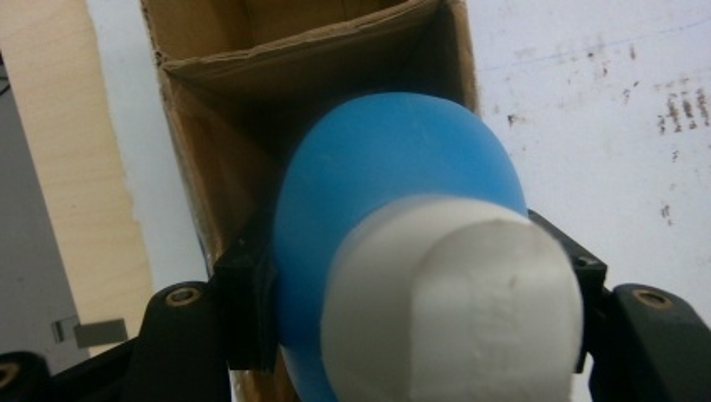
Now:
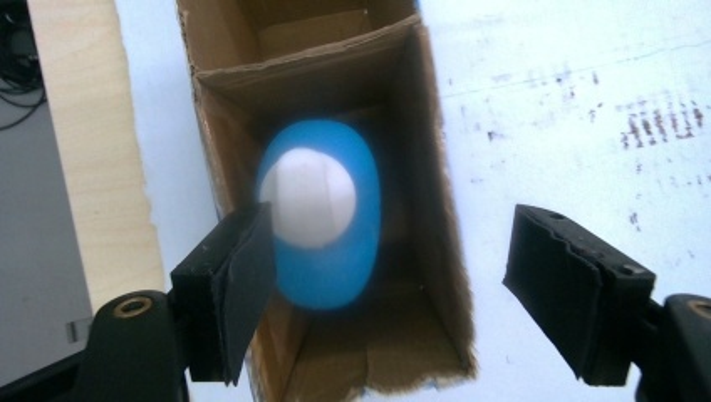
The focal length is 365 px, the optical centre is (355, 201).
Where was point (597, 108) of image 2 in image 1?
[633, 87]
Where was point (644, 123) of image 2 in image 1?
[685, 104]
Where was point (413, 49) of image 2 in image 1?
[443, 28]
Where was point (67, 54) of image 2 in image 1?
[25, 24]
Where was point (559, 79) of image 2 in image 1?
[590, 54]
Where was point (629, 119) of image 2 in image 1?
[668, 100]
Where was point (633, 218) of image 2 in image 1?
[664, 211]
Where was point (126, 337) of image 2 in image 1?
on the gripper
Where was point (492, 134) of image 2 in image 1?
[512, 118]
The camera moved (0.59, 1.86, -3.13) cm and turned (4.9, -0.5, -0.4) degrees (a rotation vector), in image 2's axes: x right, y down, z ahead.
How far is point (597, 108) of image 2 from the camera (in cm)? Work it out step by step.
Match in image 1: (633, 87)
Lens distortion: small
With the camera's turn undone = (633, 87) rotated by (-4.9, 0.5, 0.4) degrees = (632, 122)
Parallax in x = 632 - 597 = 35 px
Pixels from centre = 632 - 355 = 277 px
Depth = (focal length * move right - pixels from centre * move ahead) / parallax = (365 * 0.59 - 277 * (-3.13)) / 35 = (215.35 - (-867.01)) / 35 = 1082.36 / 35 = 30.9 cm
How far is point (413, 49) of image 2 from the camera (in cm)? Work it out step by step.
Match in image 1: (443, 28)
Lens distortion: small
With the camera's turn undone = (443, 28) rotated by (-4.9, 0.5, 0.4) degrees = (444, 65)
Parallax in x = 444 - 413 = 31 px
Pixels from centre = 444 - 355 = 89 px
Depth = (focal length * move right - pixels from centre * move ahead) / parallax = (365 * 0.59 - 89 * (-3.13)) / 31 = (215.35 - (-278.57)) / 31 = 493.92 / 31 = 15.9 cm
